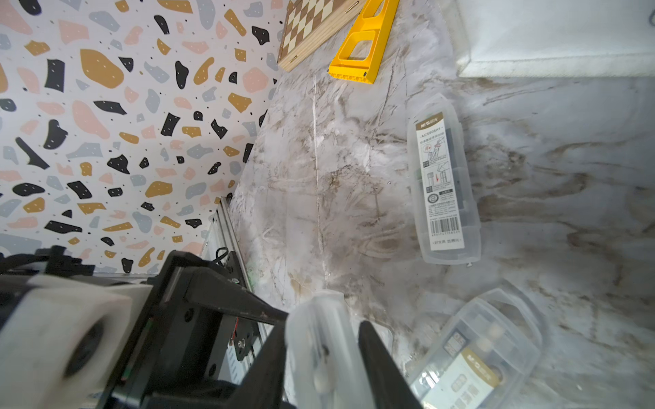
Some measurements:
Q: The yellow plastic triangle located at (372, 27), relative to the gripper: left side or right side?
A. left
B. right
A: B
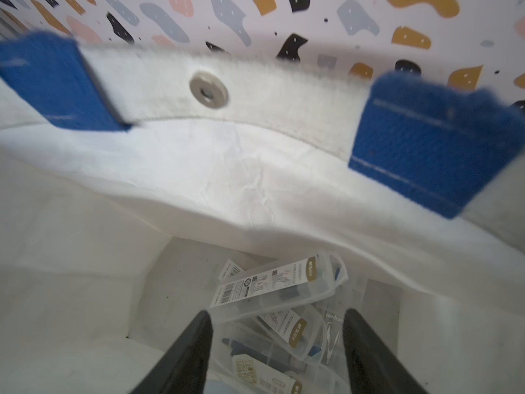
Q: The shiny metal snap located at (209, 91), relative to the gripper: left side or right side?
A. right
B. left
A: B
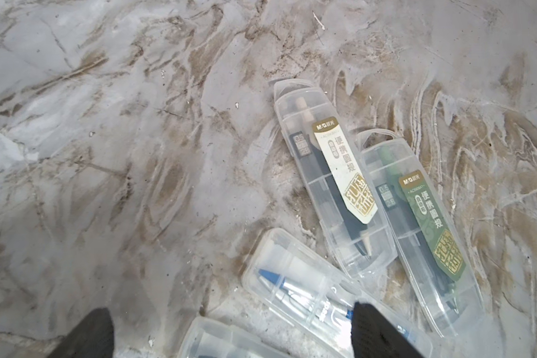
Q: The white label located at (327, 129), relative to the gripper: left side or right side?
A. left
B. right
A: B
